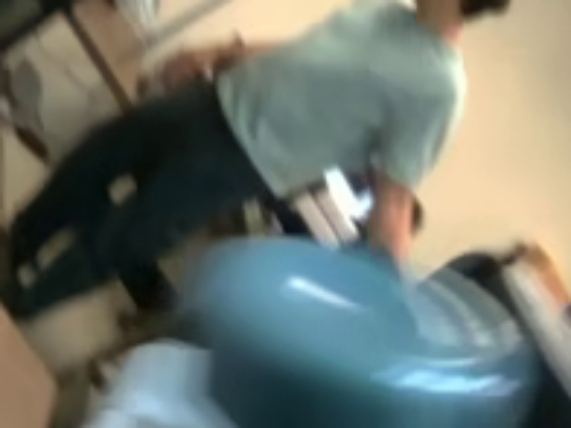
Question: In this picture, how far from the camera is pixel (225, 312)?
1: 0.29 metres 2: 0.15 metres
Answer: 2

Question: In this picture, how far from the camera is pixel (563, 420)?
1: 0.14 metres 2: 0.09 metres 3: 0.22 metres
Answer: 3

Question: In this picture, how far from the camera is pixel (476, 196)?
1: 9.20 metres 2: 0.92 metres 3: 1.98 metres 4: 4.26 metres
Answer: 4

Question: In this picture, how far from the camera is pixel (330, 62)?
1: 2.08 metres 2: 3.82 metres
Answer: 1

